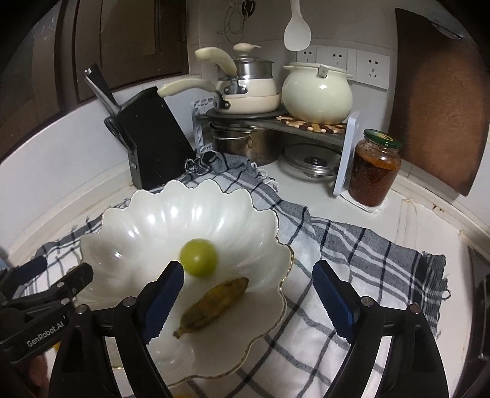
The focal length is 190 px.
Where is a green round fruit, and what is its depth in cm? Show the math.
Position in the image: (198, 253)
Endpoints: (179, 257), (217, 257)
Span in pixels = 217 - 179 = 38 px
Physical span ≈ 4.7 cm
Depth = focal length * physical span / span in pixels = 190 * 4.7 / 38 = 23.5 cm
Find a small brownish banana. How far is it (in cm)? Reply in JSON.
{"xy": [223, 294], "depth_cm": 18.6}
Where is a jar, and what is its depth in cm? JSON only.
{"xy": [376, 163], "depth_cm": 27.7}
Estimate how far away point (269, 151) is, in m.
0.457
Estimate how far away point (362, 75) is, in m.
0.300
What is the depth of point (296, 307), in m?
0.201
